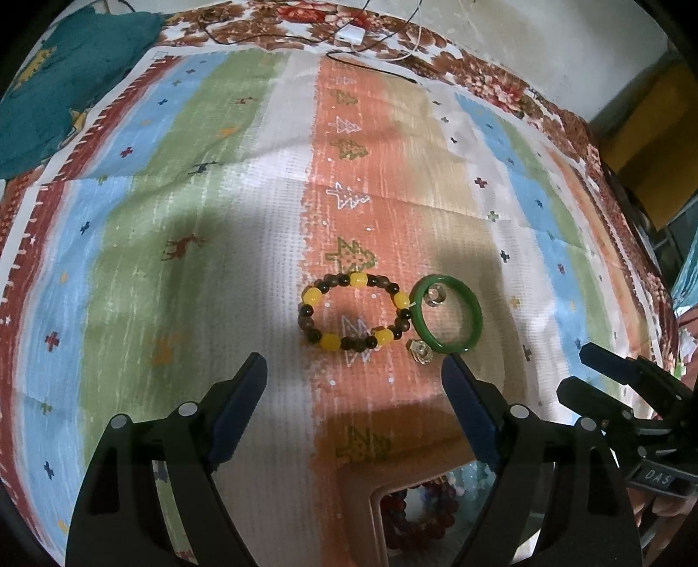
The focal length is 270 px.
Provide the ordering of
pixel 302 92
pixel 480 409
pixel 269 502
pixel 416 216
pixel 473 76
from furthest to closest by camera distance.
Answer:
1. pixel 473 76
2. pixel 302 92
3. pixel 416 216
4. pixel 269 502
5. pixel 480 409

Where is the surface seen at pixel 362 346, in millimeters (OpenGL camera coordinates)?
(6, -42, -191)

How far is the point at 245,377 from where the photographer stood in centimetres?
9.3

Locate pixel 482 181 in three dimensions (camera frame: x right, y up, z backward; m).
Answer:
(0.183, 0.152, -0.328)

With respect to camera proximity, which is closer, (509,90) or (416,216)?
(416,216)

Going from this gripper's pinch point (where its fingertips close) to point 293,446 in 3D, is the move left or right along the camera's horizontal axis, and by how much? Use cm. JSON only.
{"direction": "left", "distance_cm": 3.9}

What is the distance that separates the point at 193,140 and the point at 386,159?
22.6cm

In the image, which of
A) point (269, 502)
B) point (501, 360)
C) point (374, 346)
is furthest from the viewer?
point (501, 360)

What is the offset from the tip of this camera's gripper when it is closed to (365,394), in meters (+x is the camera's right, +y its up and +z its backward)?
(0.009, -0.040, -0.049)

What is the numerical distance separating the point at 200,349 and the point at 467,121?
0.56 meters

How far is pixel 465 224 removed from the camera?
282 mm

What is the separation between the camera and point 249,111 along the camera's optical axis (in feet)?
0.87

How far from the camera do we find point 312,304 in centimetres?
19.5

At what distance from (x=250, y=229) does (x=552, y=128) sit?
3.438 feet

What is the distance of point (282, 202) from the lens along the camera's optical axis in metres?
0.22

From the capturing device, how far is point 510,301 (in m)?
0.26

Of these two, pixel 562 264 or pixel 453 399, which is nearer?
pixel 453 399

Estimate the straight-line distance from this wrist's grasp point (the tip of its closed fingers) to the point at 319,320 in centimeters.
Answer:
6.8

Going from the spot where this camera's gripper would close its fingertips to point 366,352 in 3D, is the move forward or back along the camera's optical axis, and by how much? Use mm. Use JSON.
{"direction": "forward", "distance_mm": 62}

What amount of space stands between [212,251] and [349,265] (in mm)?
112

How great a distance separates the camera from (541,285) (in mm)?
285

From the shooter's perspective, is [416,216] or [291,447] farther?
[416,216]

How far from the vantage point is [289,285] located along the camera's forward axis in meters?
0.20

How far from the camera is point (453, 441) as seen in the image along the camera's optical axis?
0.18m

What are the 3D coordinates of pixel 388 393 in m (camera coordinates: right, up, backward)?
(0.025, -0.076, -0.184)

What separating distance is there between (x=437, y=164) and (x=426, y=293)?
0.631 feet

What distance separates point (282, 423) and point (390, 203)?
22.0cm
